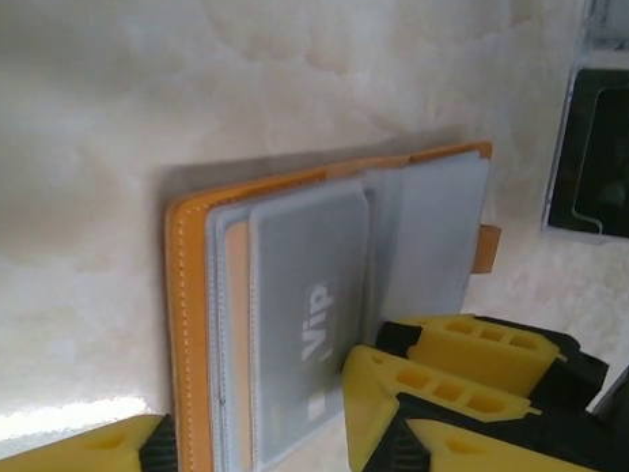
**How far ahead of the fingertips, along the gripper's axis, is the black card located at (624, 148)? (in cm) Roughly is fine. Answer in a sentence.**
Counting only the direction the gripper points, the black card located at (624, 148) is ahead of the jaw tips by 21 cm.

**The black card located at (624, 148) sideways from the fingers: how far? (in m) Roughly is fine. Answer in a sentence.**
The side-to-side move that centers the gripper on the black card located at (624, 148) is 0.18 m to the right.

